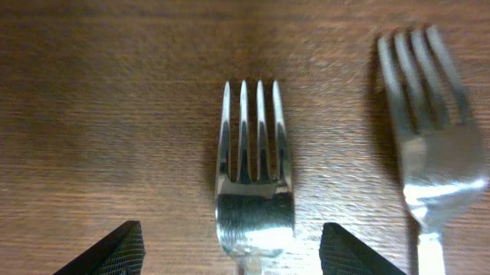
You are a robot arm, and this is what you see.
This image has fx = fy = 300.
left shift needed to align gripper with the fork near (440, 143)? no
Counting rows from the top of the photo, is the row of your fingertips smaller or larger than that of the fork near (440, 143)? larger
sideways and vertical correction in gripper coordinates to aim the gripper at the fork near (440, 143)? right 66 mm, up 29 mm
